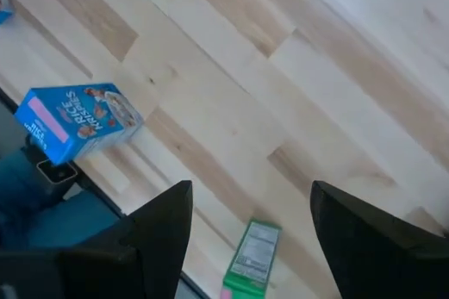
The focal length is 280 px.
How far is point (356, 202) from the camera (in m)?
0.083
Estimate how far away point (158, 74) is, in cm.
36.4
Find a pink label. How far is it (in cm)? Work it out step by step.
Location: (36, 105)
Edges: (30, 99), (66, 140)
Span in the image = √((66 − 30)² + (140 − 99)²) = 55 px
Real span ≈ 5.6 cm
Distance from the camera = focal length × real span ÷ span in the image = 280 × 5.6 ÷ 55 = 28.5 cm
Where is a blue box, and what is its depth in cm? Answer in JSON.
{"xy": [78, 118], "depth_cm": 30.2}
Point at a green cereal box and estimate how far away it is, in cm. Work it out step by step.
Location: (249, 271)
Edges: (233, 258), (271, 267)
Span in the image = √((271 − 233)² + (267 − 258)²) = 39 px
Real span ≈ 4.2 cm
Distance from the camera = focal length × real span ÷ span in the image = 280 × 4.2 ÷ 39 = 30.2 cm
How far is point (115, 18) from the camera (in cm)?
36.1
